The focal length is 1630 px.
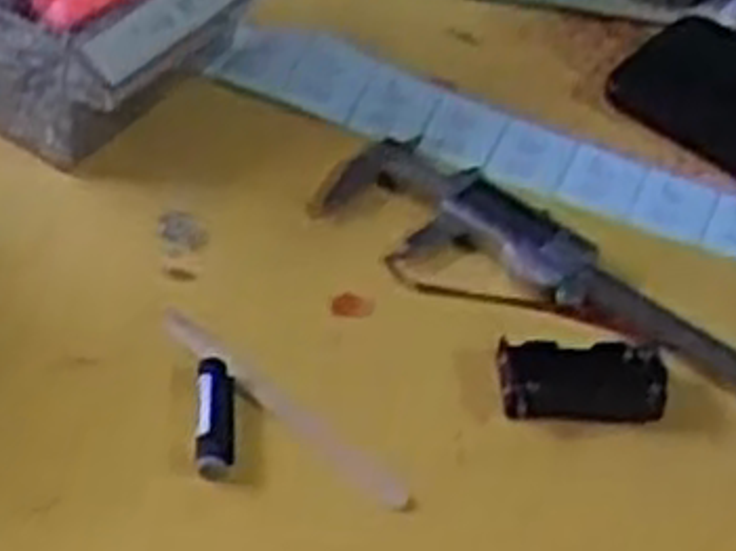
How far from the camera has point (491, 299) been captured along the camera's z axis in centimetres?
65.4

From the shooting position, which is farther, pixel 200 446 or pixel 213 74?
pixel 213 74

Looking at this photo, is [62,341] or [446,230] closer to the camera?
[62,341]

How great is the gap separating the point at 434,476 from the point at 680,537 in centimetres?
8.8

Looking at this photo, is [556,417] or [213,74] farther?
[213,74]

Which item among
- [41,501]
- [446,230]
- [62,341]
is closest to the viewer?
[41,501]

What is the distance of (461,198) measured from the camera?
0.68 meters

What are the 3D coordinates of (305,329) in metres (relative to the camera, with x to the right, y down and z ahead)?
(-0.024, 0.021, 0.632)

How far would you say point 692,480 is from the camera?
596 mm

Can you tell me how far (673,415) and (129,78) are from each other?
0.25 metres

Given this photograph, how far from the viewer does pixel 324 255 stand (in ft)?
2.18

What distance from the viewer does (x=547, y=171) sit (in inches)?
28.14

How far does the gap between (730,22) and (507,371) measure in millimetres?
281

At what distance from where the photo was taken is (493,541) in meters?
0.56

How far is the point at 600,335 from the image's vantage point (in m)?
0.64

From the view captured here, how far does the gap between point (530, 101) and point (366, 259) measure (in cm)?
14.5

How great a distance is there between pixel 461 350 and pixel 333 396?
2.24 inches

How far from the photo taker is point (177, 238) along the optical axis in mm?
660

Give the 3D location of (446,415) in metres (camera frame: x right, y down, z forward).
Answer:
(0.029, 0.052, 0.610)

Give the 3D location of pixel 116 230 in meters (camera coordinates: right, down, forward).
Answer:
(-0.102, -0.019, 0.662)

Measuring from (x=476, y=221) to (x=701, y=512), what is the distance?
0.16m

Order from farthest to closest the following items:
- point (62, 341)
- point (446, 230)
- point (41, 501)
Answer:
point (446, 230) → point (62, 341) → point (41, 501)

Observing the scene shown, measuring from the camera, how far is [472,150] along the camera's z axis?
28.32 inches
